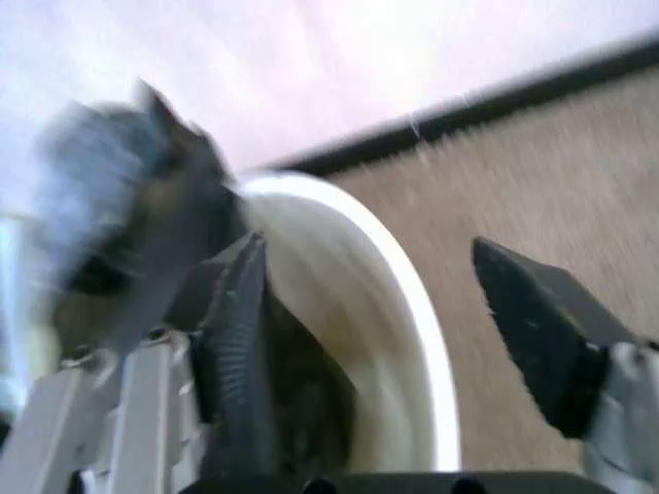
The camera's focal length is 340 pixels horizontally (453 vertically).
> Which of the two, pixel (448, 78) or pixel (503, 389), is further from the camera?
pixel (448, 78)
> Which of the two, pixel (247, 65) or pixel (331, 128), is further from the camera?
pixel (331, 128)
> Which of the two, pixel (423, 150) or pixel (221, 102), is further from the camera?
pixel (423, 150)
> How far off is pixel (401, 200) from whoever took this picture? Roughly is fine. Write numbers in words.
fifty-one centimetres
